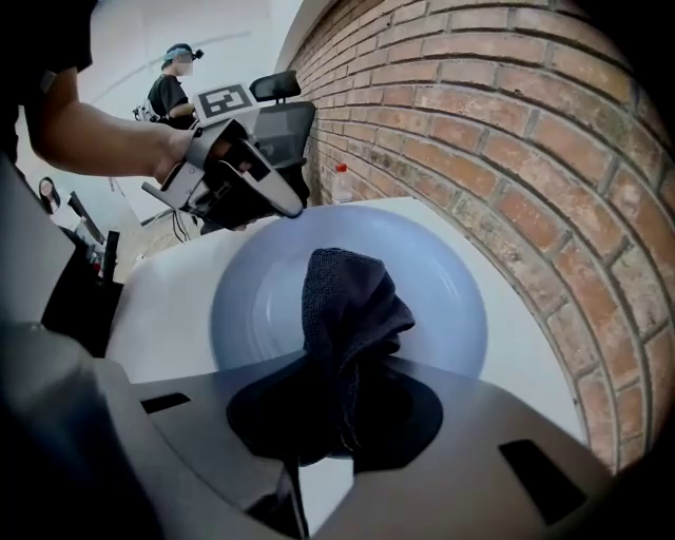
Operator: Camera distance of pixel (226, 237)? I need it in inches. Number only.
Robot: 8.6
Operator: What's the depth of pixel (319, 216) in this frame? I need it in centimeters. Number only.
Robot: 20.3
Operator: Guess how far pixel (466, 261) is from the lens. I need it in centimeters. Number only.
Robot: 21.0
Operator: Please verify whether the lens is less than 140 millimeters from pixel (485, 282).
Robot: no
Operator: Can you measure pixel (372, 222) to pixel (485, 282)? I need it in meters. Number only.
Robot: 0.192
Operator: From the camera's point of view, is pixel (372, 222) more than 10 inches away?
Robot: no
